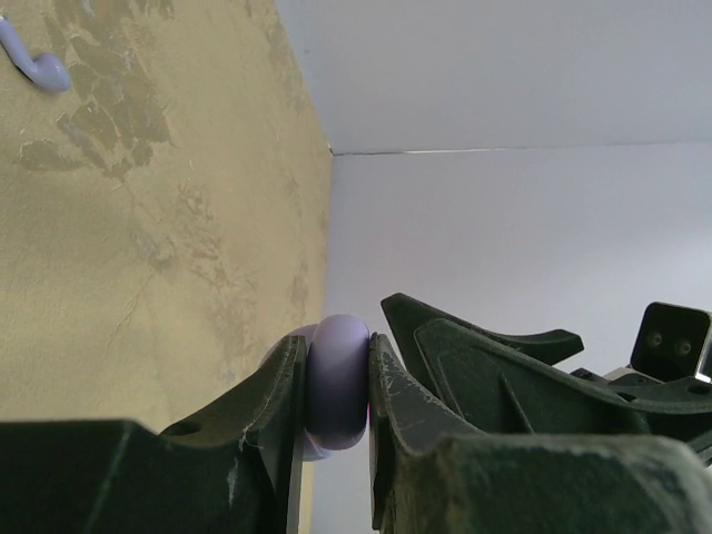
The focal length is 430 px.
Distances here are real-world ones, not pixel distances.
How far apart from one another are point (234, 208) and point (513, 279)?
532 mm

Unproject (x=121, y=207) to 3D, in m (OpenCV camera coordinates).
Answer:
(-0.134, -0.035, 0.240)

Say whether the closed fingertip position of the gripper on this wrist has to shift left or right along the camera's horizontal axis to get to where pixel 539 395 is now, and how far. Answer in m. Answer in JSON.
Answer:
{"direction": "right", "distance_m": 0.075}

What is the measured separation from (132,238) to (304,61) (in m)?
0.467

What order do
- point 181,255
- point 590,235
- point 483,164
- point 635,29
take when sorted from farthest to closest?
point 483,164, point 590,235, point 635,29, point 181,255

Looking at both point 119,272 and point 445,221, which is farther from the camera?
point 445,221

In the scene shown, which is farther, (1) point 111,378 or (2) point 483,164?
(2) point 483,164

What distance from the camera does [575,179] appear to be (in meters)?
0.797

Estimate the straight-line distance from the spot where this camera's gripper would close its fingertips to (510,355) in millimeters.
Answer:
65

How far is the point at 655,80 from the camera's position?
2.122ft

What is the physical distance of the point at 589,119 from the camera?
74.1cm

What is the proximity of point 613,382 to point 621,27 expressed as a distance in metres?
0.552

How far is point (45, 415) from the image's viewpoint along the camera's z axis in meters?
0.191

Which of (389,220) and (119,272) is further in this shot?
(389,220)

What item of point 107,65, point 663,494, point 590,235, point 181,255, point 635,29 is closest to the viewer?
point 663,494

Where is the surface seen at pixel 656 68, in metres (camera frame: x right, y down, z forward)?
(0.431, -0.295, 0.624)

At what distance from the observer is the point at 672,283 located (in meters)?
0.726

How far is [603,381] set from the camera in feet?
0.741

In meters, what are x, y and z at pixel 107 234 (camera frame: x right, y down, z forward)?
(-0.136, -0.020, 0.229)

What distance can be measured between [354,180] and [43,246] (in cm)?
68.4

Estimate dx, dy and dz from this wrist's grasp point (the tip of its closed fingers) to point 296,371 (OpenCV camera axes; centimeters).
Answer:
(-0.9, 0.1, -3.7)

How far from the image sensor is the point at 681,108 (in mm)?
706

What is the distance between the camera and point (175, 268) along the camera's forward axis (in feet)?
0.964

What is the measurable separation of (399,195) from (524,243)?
9.58 inches

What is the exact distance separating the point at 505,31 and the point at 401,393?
614mm

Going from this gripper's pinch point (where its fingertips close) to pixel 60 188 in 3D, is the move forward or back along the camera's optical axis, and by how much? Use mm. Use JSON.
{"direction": "forward", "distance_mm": 51}

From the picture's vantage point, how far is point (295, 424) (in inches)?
4.37
